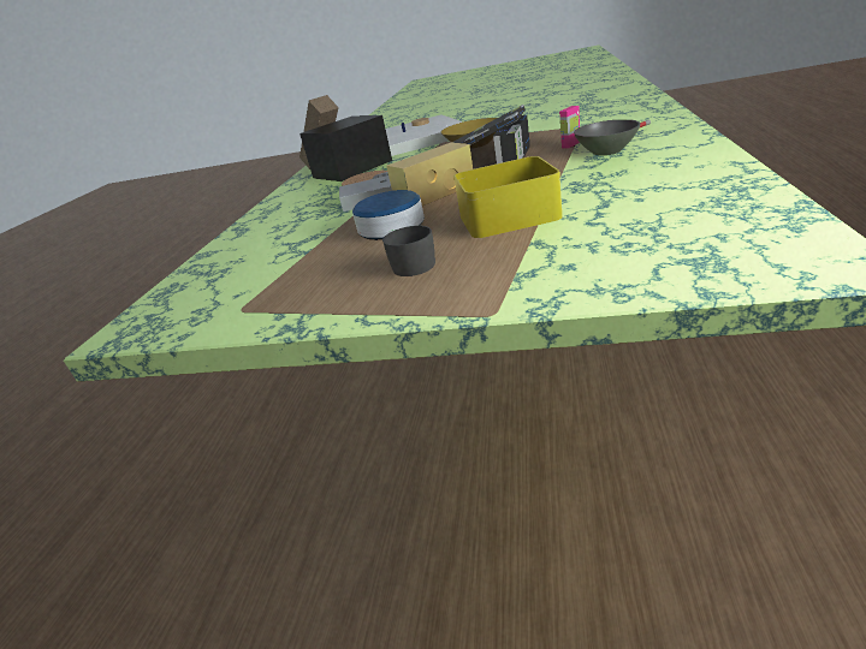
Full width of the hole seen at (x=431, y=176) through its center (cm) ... 1.8
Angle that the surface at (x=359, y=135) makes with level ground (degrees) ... 90
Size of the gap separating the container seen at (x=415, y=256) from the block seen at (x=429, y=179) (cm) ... 16.0
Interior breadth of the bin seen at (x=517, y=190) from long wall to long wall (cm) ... 8.7
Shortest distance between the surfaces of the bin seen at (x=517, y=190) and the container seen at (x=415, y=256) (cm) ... 5.8
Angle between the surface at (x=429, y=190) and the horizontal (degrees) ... 90
